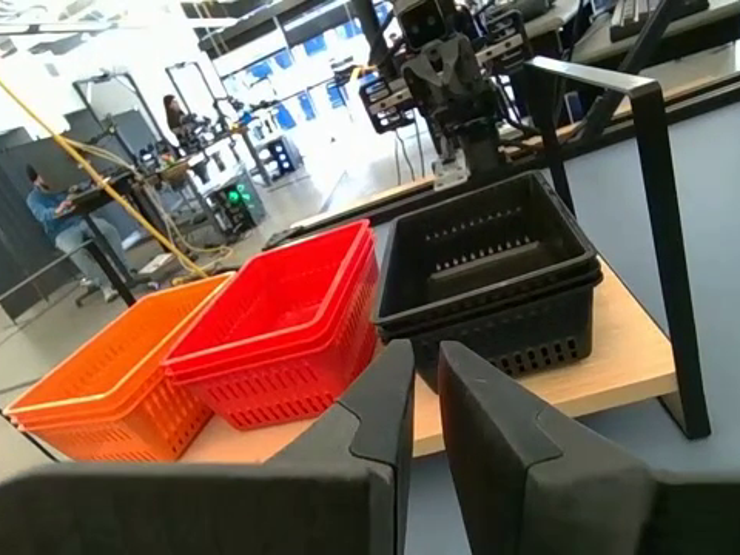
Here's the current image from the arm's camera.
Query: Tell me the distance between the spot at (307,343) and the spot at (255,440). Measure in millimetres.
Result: about 88 millimetres
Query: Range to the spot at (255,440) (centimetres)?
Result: about 31 centimetres
